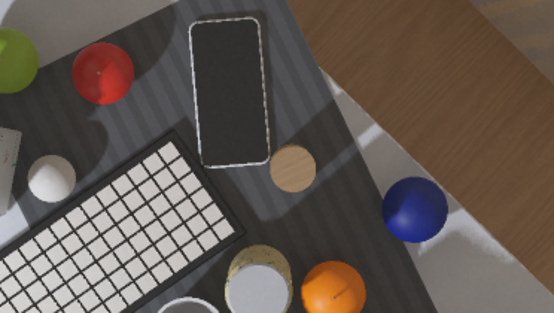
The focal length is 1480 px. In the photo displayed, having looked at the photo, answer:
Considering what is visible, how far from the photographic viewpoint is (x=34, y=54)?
1475 mm

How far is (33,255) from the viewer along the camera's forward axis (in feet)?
4.93

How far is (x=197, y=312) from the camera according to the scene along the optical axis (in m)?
1.52

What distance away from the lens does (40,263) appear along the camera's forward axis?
1505 millimetres

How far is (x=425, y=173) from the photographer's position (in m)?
1.52

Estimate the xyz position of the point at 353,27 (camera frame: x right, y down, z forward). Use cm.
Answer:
(11.1, -18.6, 213.7)

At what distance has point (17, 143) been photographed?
1.50 meters

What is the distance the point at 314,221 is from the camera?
4.991 feet

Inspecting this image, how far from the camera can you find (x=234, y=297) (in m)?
1.37

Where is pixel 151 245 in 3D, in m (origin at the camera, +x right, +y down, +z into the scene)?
(-0.128, 0.090, 1.507)

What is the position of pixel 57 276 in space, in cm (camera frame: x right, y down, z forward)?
(-22.2, 12.1, 150.5)

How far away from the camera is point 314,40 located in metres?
2.14
